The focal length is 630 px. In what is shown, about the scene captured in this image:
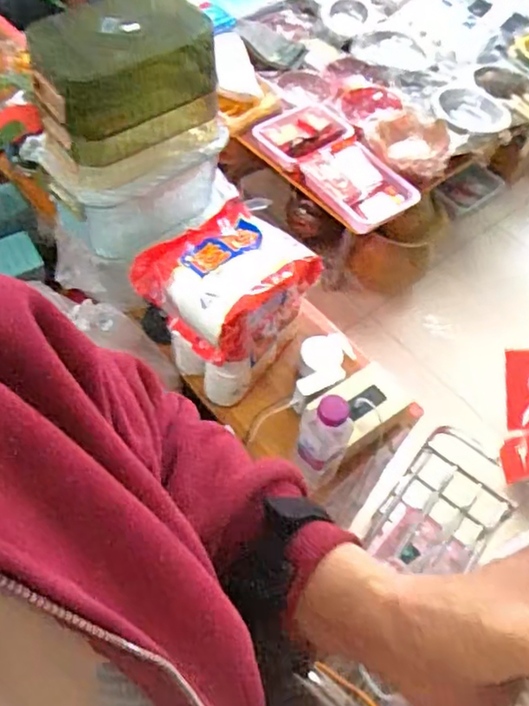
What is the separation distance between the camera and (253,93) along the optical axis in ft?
7.832

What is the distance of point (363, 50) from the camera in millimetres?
2426

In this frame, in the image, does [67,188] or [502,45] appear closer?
[67,188]

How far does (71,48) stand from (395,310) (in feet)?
5.854

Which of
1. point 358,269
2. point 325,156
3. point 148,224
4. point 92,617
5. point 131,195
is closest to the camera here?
point 92,617

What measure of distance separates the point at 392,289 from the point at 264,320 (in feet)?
5.007

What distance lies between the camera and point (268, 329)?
3.179ft

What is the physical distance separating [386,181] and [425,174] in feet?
0.533

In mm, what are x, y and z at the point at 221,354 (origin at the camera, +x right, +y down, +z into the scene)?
(-61, 0, 885)

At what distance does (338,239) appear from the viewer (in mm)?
2365

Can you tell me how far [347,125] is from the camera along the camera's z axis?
7.257ft

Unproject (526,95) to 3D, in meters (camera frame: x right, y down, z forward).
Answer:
(0.931, -0.916, 2.201)

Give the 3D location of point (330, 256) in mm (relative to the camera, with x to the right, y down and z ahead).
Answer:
(250, -371, 2385)

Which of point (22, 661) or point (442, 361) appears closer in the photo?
point (22, 661)

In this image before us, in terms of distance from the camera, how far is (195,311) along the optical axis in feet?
2.792

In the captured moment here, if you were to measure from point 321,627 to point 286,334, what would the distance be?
78.3 centimetres

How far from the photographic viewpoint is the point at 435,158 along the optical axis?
198.7 centimetres

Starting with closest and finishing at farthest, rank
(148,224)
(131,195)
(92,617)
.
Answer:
(92,617) < (131,195) < (148,224)

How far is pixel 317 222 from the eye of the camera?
2.430 meters

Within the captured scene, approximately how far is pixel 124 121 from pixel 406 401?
0.588 meters

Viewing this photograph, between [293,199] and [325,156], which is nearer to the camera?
[325,156]

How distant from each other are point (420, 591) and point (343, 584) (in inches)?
1.56

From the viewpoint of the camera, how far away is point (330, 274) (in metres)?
2.423
